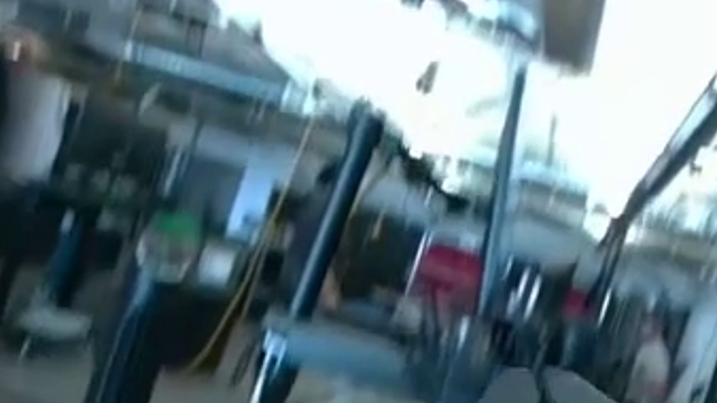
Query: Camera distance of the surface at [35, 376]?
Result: ~376.7 centimetres
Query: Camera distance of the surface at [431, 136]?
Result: ~457.6 centimetres
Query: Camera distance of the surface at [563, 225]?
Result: ~437.7 centimetres
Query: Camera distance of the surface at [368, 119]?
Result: ~127.0 centimetres
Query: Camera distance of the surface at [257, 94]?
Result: ~475.2 centimetres
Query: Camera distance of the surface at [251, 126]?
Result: ~476.7 centimetres
